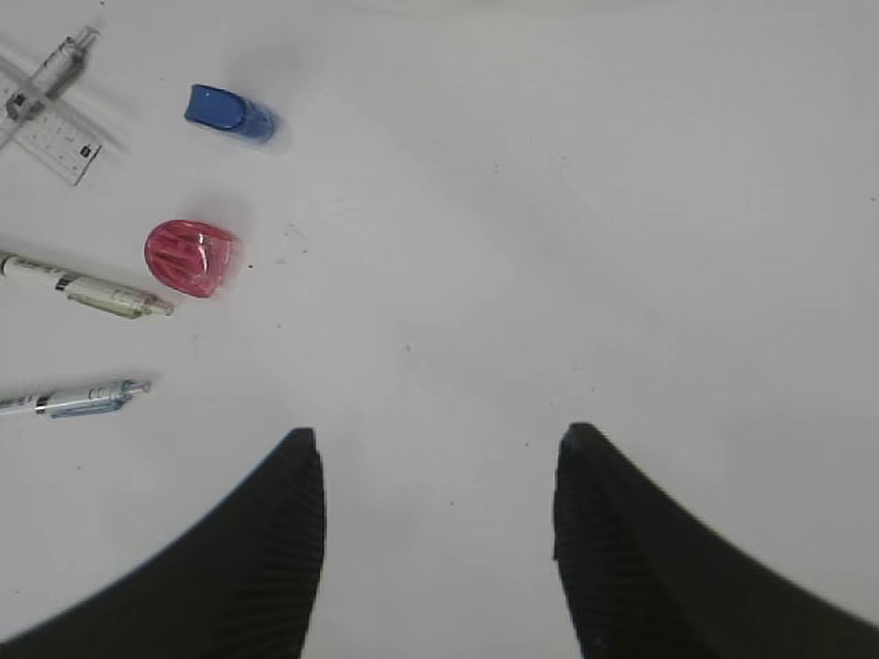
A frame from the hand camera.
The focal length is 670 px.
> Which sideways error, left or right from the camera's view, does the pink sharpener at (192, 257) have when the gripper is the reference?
Left
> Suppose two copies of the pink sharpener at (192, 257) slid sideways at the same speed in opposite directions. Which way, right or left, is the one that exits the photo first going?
Left
